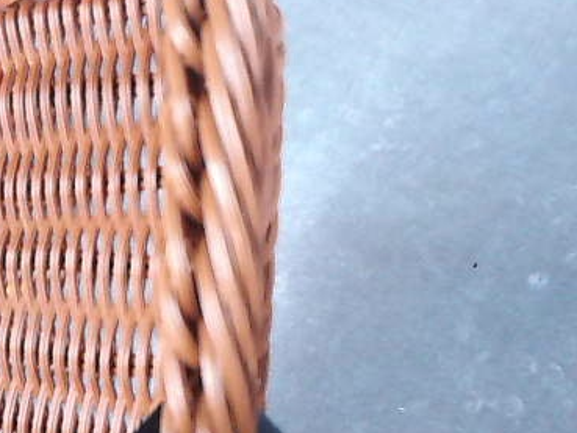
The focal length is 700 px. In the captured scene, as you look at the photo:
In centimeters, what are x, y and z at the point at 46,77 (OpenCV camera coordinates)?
(-6.5, -3.7, 18.8)

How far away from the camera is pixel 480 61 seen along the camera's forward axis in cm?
59.3

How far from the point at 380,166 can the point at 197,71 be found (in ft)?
1.51

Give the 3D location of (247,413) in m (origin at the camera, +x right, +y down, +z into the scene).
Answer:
(-0.005, 0.026, 0.092)

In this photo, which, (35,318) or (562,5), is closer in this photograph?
(35,318)

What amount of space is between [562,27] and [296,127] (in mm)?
227

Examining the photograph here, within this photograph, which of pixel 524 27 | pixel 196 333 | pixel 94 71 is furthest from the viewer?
pixel 524 27

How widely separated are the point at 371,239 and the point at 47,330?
36.2 centimetres

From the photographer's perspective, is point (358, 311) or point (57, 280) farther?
point (358, 311)

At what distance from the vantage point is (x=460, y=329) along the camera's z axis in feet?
1.55

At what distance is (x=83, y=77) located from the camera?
183 millimetres

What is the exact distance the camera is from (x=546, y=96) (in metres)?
0.57

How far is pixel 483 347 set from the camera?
466 mm

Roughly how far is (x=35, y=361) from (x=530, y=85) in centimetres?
49.3

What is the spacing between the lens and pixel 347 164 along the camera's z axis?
55.0 centimetres

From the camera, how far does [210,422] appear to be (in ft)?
0.30

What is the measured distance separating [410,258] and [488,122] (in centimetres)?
13.1

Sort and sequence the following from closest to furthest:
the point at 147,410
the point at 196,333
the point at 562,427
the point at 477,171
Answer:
the point at 196,333 < the point at 147,410 < the point at 562,427 < the point at 477,171

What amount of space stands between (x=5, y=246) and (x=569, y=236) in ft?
1.37

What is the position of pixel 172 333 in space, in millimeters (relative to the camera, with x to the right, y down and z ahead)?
(-15, 15, 89)

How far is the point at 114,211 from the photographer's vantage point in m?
0.17

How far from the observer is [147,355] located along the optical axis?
0.522ft
